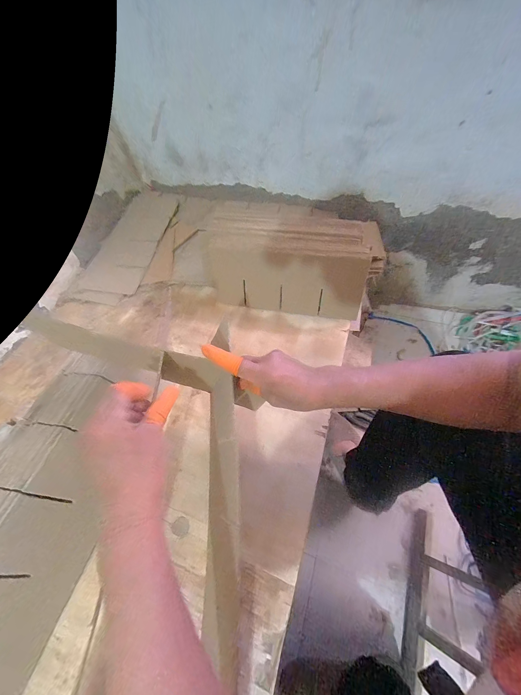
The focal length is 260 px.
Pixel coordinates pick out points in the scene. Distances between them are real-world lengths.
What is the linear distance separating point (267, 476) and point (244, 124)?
0.796 meters

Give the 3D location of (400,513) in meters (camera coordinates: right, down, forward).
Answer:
(0.352, 0.417, 0.644)

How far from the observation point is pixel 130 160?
78.0 cm

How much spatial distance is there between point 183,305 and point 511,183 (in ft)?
2.754

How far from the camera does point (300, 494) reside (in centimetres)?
39.5

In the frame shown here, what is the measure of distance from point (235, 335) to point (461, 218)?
0.683m

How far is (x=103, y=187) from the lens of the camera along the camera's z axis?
74.1 centimetres

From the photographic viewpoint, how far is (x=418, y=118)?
459 mm

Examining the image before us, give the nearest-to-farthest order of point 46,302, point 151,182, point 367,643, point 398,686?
point 398,686 < point 367,643 < point 46,302 < point 151,182

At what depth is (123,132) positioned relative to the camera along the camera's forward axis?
2.374ft

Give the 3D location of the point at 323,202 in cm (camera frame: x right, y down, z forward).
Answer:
(18.2, -42.2, 74.6)

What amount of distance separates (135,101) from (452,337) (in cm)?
116.9

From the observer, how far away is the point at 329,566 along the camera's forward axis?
1.977ft

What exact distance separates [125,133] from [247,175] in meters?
0.357

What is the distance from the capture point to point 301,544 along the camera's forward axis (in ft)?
1.188

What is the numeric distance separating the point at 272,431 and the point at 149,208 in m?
0.773

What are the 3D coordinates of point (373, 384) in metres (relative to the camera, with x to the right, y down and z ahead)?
(0.129, 0.043, 0.295)

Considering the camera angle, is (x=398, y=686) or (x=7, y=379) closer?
(x=398, y=686)

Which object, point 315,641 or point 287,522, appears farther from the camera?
point 315,641

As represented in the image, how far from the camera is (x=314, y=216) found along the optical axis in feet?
2.571

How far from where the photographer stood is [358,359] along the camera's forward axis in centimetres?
60.6

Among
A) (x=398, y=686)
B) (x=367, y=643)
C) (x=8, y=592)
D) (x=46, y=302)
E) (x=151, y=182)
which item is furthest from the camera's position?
(x=151, y=182)
